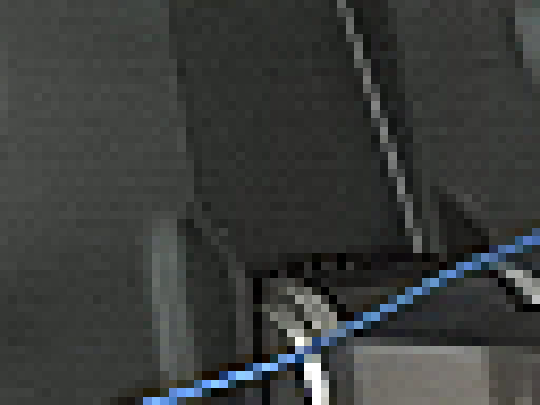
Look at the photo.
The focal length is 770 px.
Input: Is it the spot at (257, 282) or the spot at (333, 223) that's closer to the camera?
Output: the spot at (257, 282)
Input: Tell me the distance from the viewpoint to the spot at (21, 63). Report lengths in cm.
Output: 44.5 cm
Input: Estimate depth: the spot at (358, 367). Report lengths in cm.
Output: 40.0 cm
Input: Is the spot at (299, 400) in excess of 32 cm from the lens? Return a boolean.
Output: true
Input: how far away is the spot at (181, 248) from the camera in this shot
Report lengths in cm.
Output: 45.4 cm
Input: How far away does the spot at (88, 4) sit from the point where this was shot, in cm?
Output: 47.0 cm
